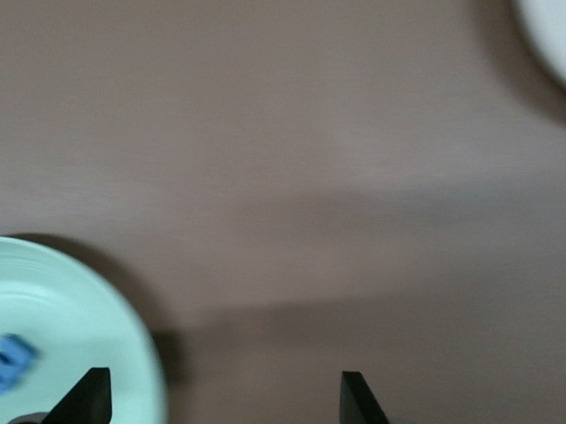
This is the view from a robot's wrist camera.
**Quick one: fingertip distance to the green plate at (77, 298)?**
13.0 centimetres

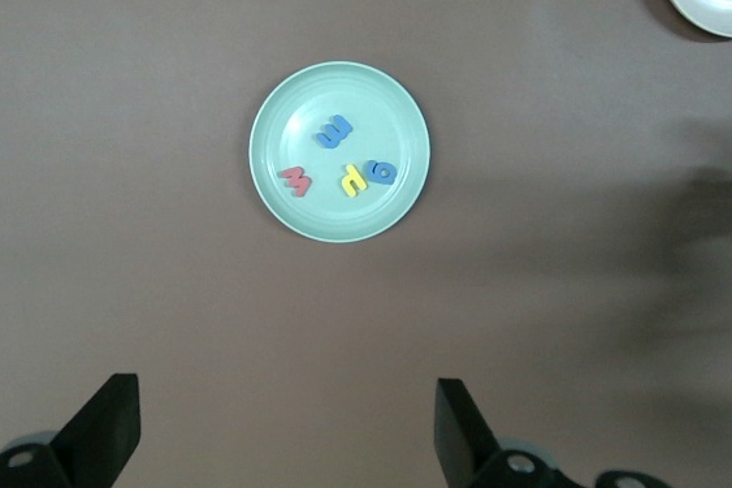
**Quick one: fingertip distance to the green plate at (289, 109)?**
44.1 centimetres

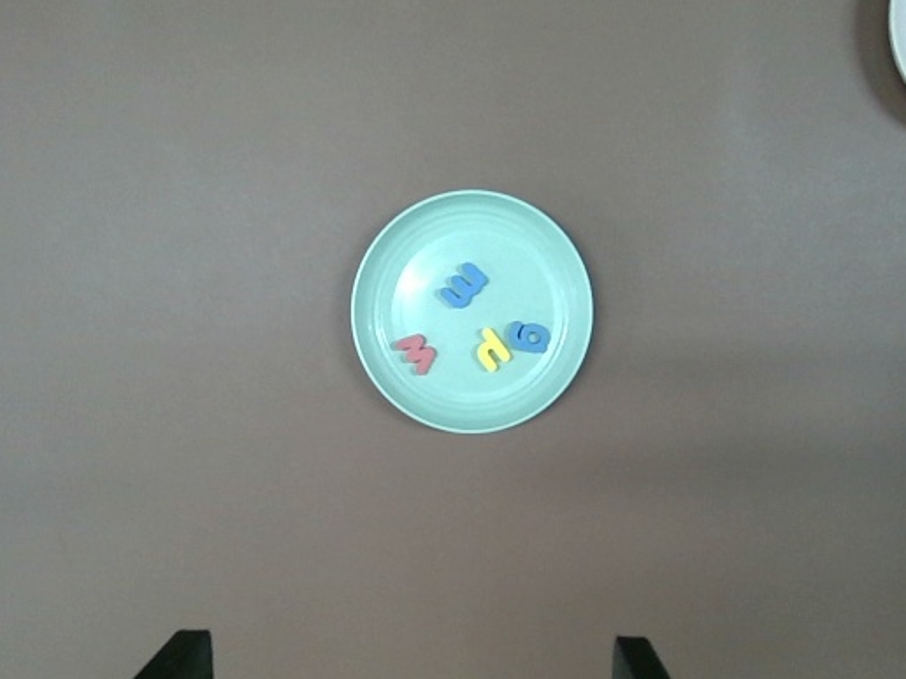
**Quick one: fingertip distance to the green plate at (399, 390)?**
43.0 centimetres

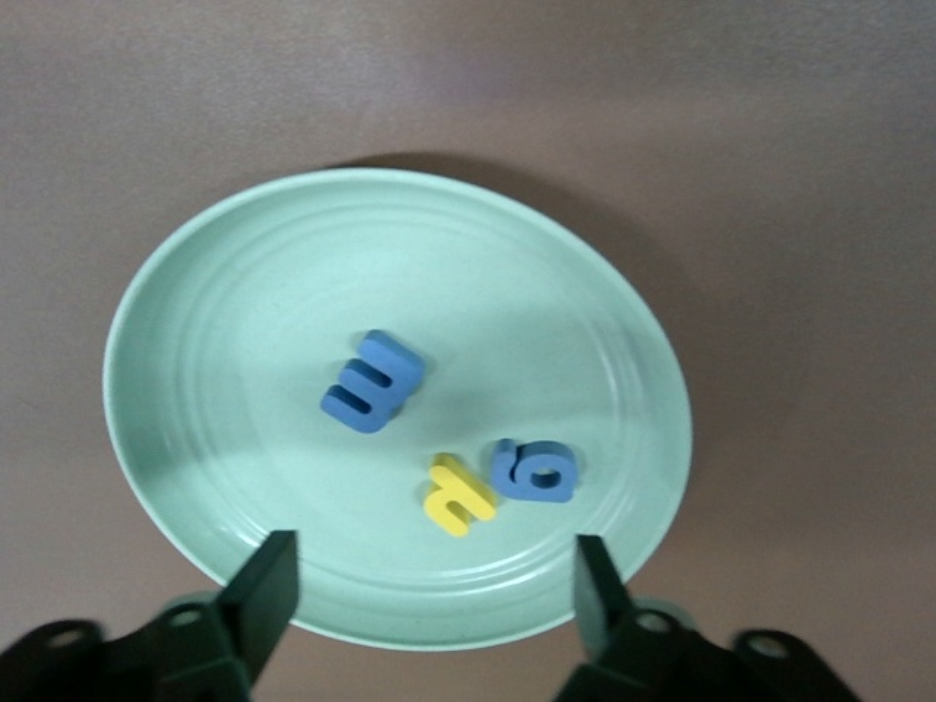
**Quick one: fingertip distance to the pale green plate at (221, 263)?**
11.6 centimetres

